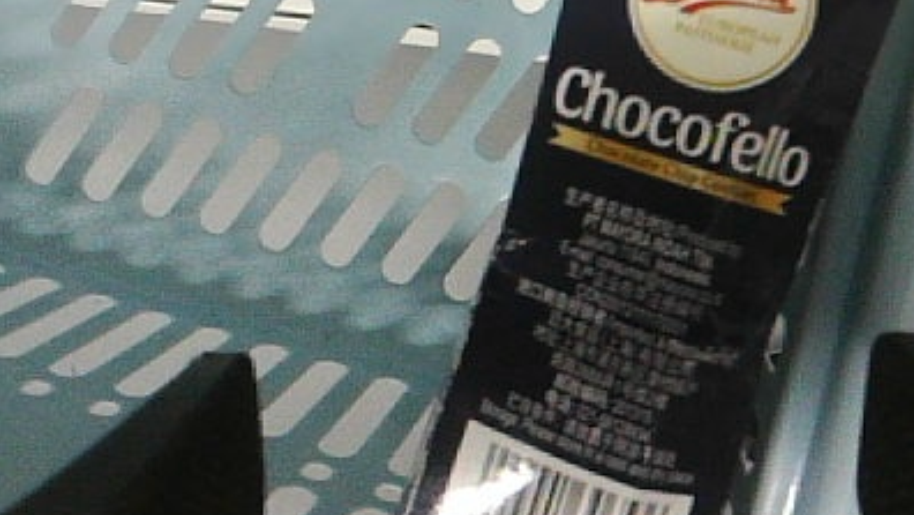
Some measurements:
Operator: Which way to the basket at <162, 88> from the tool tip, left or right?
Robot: Left.
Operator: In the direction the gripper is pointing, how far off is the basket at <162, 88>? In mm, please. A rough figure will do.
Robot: 202 mm.
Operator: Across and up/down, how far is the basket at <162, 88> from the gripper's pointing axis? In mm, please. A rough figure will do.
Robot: 107 mm left and 30 mm down.
